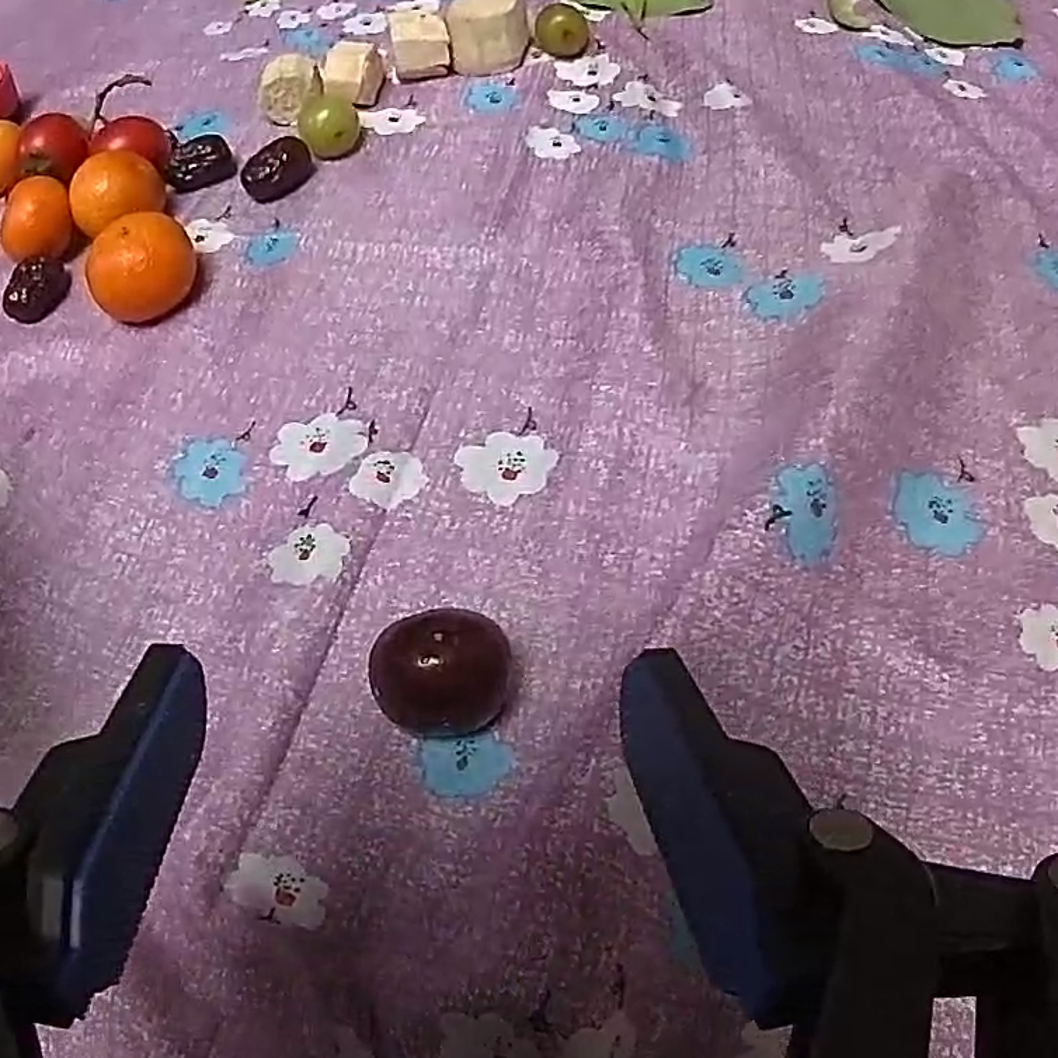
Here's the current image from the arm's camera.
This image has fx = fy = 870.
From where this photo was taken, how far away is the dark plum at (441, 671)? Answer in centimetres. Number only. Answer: 16.1
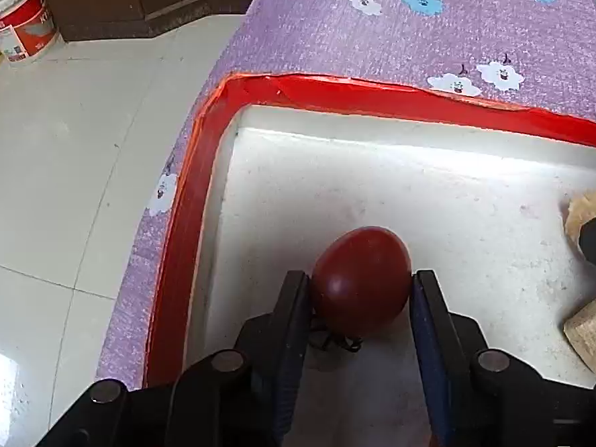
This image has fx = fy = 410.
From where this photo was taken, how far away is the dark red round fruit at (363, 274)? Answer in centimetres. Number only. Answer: 10.9
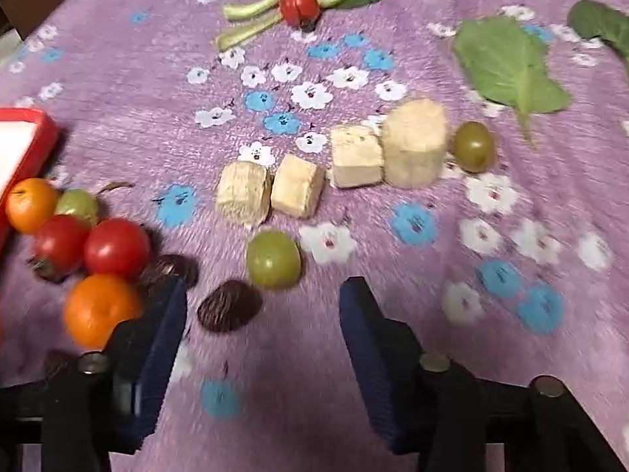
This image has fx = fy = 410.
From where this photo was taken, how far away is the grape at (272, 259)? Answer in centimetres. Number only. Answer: 16.7
